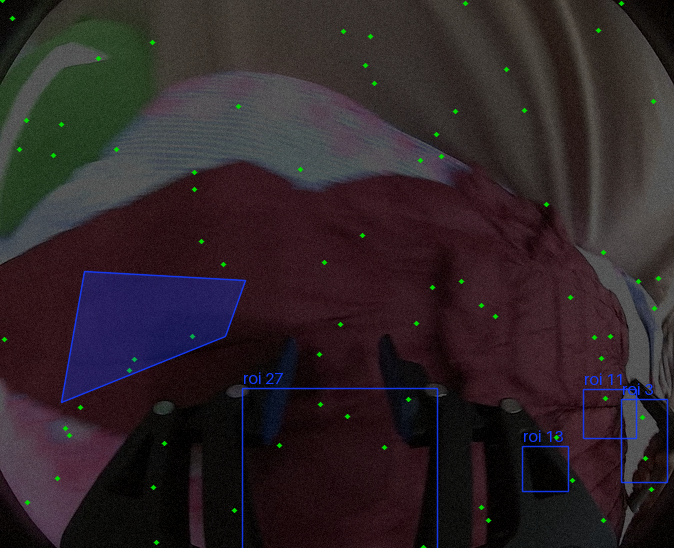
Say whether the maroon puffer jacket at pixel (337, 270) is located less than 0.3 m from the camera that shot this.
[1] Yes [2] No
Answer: 1
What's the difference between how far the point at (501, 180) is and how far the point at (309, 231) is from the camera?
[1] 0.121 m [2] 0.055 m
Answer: 1
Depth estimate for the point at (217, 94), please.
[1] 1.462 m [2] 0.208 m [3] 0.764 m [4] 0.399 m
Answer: 2
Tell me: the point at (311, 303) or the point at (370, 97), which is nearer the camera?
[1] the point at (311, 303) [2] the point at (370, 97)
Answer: 1
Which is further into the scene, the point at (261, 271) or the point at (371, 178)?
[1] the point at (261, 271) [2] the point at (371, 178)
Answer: 2
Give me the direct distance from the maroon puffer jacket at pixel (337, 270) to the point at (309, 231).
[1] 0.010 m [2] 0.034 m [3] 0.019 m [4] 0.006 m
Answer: 2
